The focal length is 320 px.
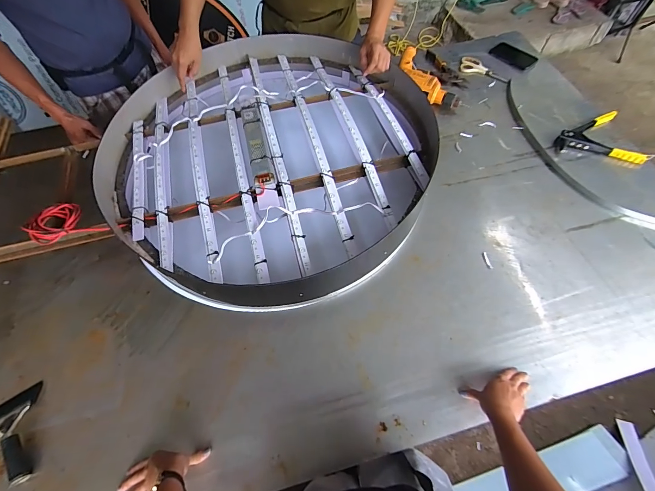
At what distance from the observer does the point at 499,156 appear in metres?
1.021

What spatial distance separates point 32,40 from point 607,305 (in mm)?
1756

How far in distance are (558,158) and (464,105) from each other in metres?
0.352

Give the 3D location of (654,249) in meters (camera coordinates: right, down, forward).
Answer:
(0.867, 0.009, 0.846)

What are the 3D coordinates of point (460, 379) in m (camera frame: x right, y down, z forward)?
(0.289, 0.291, 0.692)

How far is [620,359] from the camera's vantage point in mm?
696

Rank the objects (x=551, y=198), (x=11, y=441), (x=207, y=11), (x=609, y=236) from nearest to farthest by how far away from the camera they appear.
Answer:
1. (x=11, y=441)
2. (x=609, y=236)
3. (x=551, y=198)
4. (x=207, y=11)

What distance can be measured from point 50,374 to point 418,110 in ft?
3.801

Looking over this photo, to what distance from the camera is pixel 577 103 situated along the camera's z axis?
3.744 ft

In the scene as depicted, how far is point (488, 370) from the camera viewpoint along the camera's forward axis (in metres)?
0.688

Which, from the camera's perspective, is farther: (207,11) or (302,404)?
(207,11)

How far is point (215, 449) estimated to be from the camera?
64.3 cm

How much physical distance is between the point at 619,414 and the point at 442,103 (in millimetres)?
1476

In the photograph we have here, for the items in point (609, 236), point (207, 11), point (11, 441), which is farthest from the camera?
point (207, 11)

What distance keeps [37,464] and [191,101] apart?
99.8 cm

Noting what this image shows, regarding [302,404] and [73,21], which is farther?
[73,21]

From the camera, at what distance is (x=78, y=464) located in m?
0.632

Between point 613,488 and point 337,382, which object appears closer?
point 337,382

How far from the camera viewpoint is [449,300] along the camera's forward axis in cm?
74.3

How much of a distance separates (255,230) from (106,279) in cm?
42.1

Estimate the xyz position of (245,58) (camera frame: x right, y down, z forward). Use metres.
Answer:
(-0.290, -0.662, 1.129)

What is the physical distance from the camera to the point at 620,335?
0.734 m

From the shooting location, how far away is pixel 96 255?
33.85 inches
